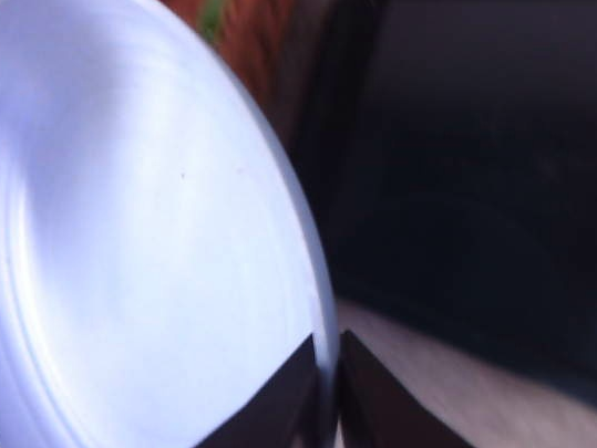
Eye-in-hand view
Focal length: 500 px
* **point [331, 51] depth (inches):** 10.9
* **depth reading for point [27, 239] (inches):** 8.3
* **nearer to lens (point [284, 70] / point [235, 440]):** point [235, 440]
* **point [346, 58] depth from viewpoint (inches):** 10.6
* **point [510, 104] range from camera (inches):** 8.2
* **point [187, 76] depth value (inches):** 5.5
